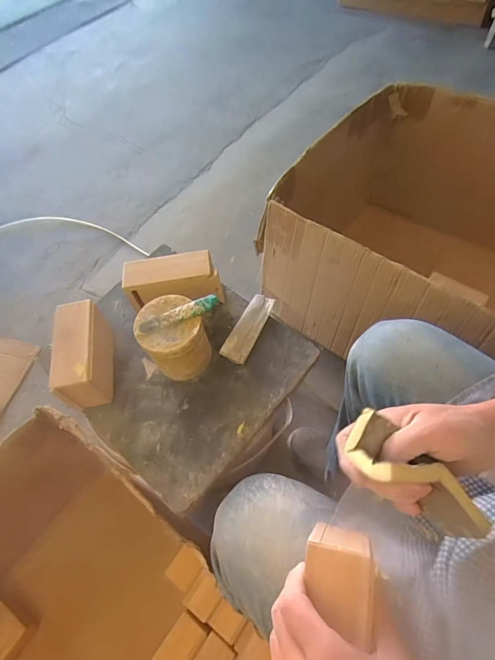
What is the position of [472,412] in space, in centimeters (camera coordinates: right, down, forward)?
(17.9, 6.5, 30.0)

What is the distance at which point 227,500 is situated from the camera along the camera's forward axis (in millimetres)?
417

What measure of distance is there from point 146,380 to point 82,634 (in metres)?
0.58

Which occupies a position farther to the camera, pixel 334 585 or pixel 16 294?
pixel 16 294

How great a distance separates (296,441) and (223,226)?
702 millimetres

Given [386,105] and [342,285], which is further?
[386,105]

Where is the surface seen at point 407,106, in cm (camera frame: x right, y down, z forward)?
(35.6, -49.7, 84.0)

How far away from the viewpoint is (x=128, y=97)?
65.34 inches

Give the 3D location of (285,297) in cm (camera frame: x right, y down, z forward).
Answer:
(8.0, -6.8, 79.8)

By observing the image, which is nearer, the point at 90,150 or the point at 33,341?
the point at 33,341

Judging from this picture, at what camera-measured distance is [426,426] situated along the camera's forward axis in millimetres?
288

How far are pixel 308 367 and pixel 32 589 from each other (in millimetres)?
728

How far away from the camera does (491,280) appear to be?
99.7 centimetres

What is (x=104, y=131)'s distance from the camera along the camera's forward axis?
1.48 metres

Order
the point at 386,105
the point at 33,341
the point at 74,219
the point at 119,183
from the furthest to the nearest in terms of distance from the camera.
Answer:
1. the point at 119,183
2. the point at 74,219
3. the point at 33,341
4. the point at 386,105

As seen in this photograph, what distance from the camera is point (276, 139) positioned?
129.0 cm

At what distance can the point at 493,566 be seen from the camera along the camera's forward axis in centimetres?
29.5

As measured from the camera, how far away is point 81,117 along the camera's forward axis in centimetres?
155.0

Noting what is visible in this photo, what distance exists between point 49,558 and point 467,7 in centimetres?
178.8

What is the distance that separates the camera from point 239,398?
504mm

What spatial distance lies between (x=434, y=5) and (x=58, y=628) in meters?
1.82

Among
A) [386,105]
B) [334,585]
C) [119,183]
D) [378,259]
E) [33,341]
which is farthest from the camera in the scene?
[119,183]

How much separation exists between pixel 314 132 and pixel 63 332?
1107mm
